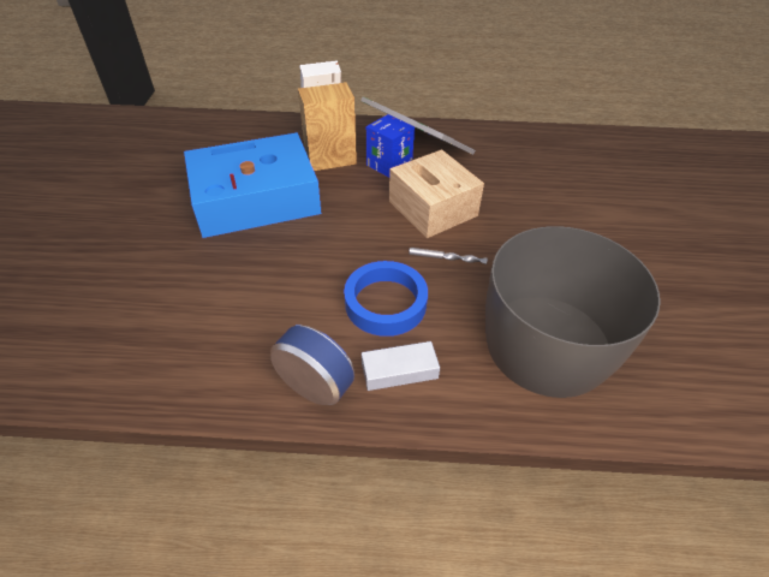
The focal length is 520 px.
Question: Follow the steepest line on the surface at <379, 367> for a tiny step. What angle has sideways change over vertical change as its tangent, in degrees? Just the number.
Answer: 90

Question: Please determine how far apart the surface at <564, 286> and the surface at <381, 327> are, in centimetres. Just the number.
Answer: 23

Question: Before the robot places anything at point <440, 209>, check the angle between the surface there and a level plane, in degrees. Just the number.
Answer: 90

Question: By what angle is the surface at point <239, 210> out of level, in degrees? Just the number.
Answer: 90

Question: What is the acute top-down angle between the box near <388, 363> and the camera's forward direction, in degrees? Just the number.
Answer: 77

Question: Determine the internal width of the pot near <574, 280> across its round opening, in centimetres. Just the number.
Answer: 16

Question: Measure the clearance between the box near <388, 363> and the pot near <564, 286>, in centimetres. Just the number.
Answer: 6

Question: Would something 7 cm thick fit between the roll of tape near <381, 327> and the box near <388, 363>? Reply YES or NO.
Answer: NO

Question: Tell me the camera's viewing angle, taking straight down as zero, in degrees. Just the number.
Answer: 42

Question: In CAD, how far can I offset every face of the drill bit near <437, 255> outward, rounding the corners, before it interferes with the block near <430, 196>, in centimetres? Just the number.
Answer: 3

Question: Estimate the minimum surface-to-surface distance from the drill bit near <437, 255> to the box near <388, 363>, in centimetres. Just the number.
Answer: 15

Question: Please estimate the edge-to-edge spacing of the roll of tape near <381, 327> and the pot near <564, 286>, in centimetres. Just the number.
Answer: 7

